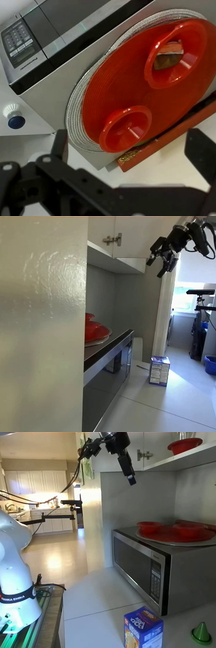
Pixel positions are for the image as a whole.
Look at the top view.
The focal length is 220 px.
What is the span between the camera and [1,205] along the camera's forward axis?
3.18 inches

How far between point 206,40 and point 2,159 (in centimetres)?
88.3

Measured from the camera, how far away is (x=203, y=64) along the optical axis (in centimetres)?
61.0

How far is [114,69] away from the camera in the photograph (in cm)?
47.3

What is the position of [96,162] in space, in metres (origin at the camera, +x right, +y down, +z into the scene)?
(-0.037, 0.172, 0.697)

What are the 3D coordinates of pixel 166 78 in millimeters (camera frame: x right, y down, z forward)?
(131, -66, 511)

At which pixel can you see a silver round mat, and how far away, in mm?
(75, 120), 523 mm

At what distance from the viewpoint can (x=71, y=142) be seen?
1.901ft

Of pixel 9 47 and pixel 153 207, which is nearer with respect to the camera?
pixel 153 207

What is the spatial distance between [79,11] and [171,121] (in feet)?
1.457

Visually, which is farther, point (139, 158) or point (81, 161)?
point (81, 161)

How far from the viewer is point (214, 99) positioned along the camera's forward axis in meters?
0.791

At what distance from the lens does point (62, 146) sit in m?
0.130

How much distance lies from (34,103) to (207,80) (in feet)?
1.645

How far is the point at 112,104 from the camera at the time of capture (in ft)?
1.767

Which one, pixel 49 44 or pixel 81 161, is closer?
pixel 49 44

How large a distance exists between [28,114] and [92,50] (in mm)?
488

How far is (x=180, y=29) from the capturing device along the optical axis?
422mm
